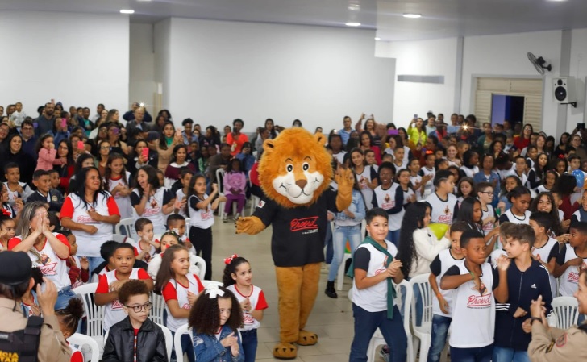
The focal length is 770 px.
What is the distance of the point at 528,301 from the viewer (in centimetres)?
481

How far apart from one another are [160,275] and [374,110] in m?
12.8

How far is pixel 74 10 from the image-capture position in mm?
15281

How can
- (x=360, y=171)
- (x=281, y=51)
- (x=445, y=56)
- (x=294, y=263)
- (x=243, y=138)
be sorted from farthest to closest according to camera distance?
(x=445, y=56) > (x=281, y=51) > (x=243, y=138) > (x=360, y=171) > (x=294, y=263)

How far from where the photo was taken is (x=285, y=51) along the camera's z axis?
54.6ft

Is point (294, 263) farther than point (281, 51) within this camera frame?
No

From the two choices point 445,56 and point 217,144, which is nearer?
point 217,144

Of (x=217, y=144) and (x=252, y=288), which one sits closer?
(x=252, y=288)

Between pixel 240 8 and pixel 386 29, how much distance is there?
5.13 m

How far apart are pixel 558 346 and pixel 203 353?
6.37ft

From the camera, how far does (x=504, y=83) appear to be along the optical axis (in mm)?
17797

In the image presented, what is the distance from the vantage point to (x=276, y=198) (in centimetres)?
654

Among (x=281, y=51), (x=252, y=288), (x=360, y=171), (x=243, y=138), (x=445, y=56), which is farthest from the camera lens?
(x=445, y=56)

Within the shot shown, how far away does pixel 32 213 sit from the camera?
5.71m

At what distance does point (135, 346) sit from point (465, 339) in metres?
2.04

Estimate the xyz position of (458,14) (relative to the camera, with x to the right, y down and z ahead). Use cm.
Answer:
(281, -285, 1314)

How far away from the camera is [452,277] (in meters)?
4.90

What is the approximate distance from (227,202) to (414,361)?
22.0 ft

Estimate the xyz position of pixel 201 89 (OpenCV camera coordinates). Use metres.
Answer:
(-1.94, -1.93, 16.17)

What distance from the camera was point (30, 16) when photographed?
1545 cm

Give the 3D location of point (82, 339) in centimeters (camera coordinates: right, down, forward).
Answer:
(-126, 95, 462)

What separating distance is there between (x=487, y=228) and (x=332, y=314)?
1734 mm

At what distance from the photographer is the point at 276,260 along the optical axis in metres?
6.51
